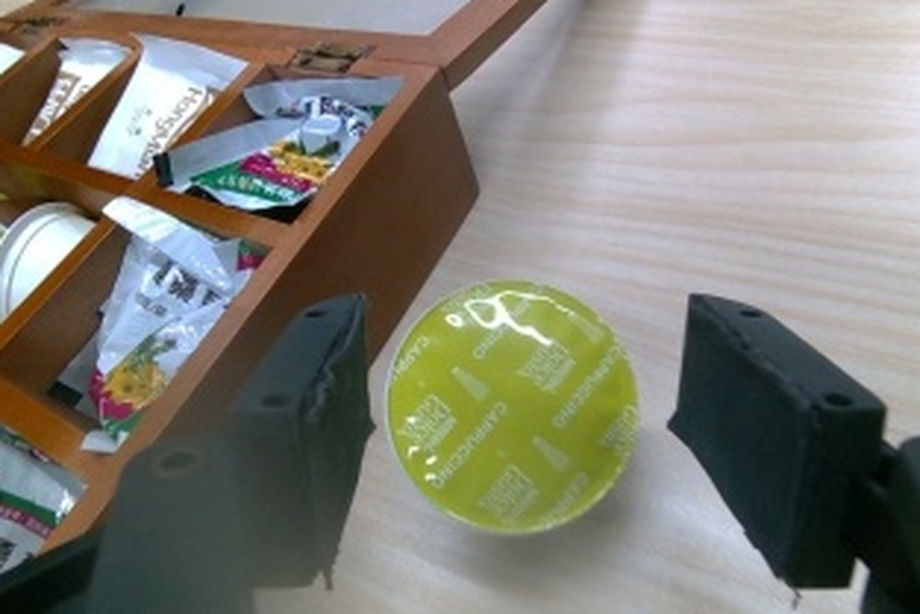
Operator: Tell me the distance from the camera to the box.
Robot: 7.2 inches
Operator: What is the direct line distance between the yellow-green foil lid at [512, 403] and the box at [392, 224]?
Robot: 2.8 inches
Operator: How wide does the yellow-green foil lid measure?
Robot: 2.1 inches
